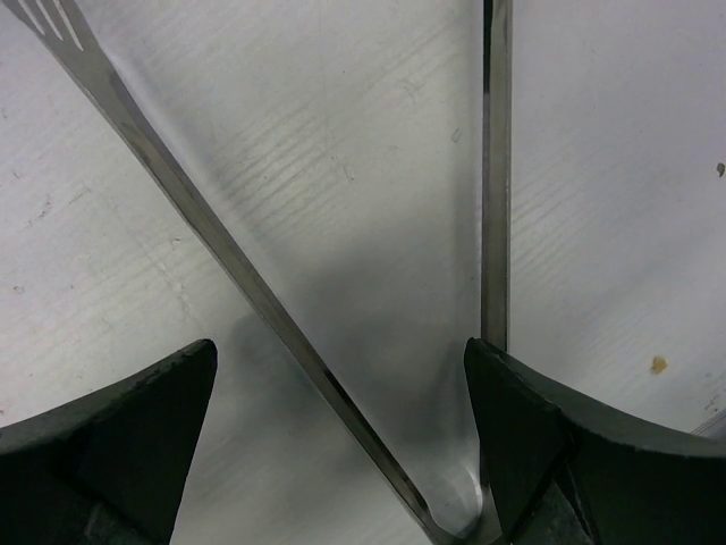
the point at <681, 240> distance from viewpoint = 165 mm
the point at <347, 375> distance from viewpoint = 165 mm
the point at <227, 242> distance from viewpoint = 157 mm
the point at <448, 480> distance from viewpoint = 172 mm
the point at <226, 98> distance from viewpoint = 151 mm
